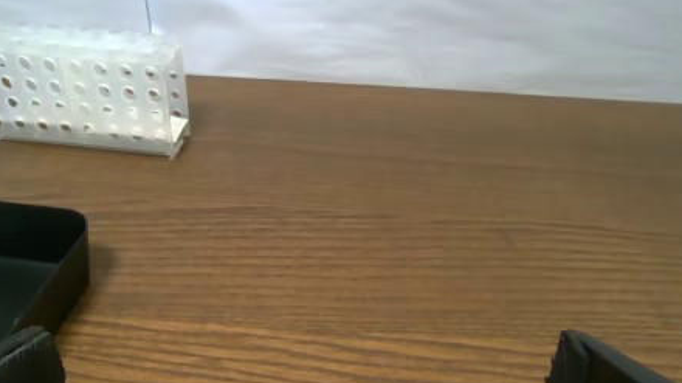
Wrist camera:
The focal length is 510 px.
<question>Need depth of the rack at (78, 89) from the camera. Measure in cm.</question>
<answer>41.9 cm</answer>
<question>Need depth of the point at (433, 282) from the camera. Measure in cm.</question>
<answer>34.4 cm</answer>
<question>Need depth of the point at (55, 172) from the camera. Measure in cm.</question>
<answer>41.4 cm</answer>
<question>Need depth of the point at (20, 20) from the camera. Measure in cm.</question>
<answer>56.6 cm</answer>
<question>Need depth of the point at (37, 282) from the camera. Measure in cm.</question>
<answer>30.8 cm</answer>
